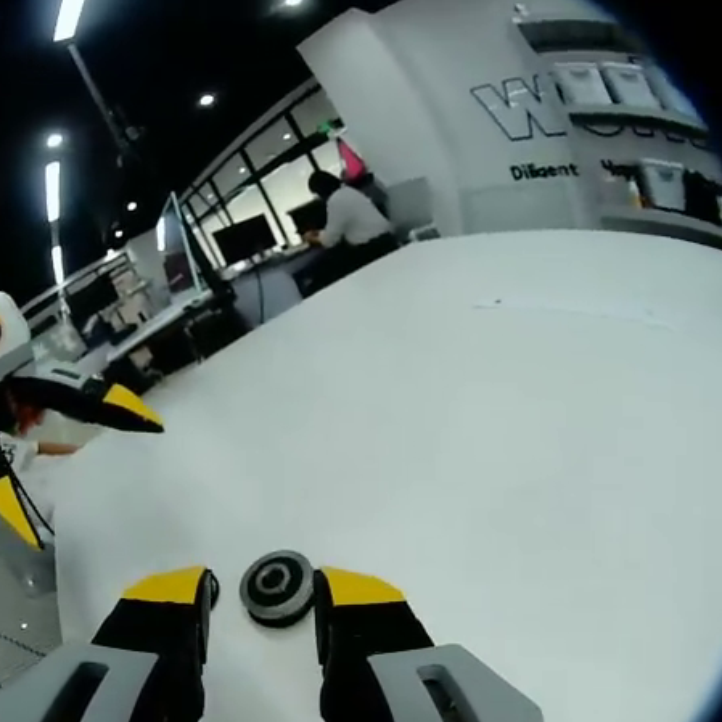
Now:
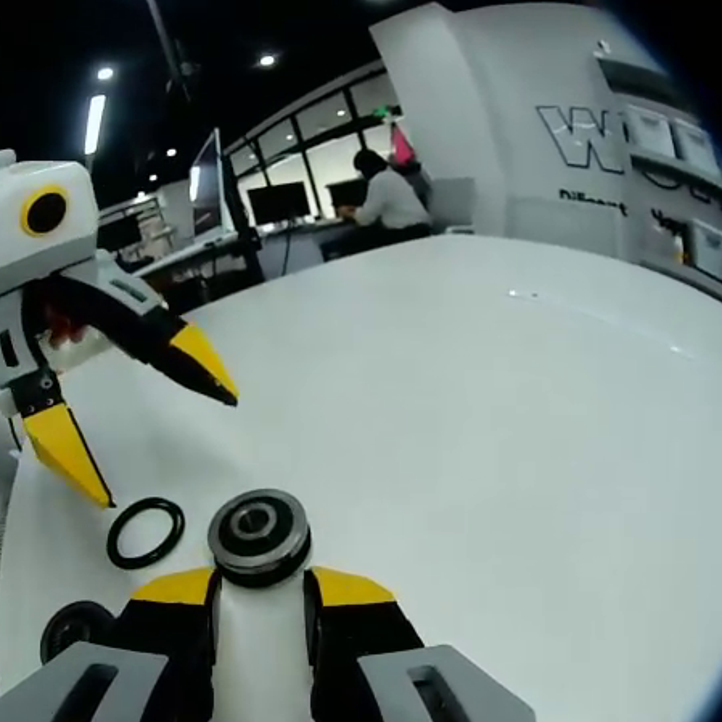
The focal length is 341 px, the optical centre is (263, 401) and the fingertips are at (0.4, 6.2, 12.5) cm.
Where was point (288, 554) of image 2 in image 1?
[302, 600]
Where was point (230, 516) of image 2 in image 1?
[255, 577]
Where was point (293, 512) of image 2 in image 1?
[302, 566]
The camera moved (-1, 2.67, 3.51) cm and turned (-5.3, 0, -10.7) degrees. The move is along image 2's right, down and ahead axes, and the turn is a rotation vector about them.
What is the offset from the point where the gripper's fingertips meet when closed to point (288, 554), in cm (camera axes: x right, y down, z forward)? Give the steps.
Match in image 1: (302, 600)
Lens distortion: too large to triangulate
Depth ≈ 12.0 cm
Right of the camera ≈ 0.9 cm
Down from the camera ≈ 5.8 cm
Offset = (right, down, depth) - fingertips = (0.9, 5.8, 12.0) - (0.4, 6.2, 12.5) = (0.5, -0.4, -0.5) cm
Would closing now pinch that exact spot? yes
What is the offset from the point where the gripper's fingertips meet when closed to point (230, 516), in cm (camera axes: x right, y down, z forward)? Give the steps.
Match in image 1: (255, 577)
Lens distortion: too large to triangulate
Depth ≈ 13.9 cm
Right of the camera ≈ -1.4 cm
Down from the camera ≈ 4.9 cm
Offset = (right, down, depth) - fingertips = (-1.4, 4.9, 13.9) - (0.4, 6.2, 12.5) = (-1.8, -1.3, 1.4) cm
Would closing now pinch that exact spot? maybe
